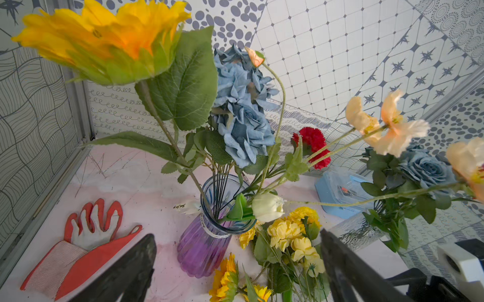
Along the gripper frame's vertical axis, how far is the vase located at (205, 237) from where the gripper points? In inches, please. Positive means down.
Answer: 7
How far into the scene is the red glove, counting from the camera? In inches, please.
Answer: 12
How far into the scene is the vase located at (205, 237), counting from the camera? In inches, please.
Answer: 11
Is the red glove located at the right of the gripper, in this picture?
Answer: No.
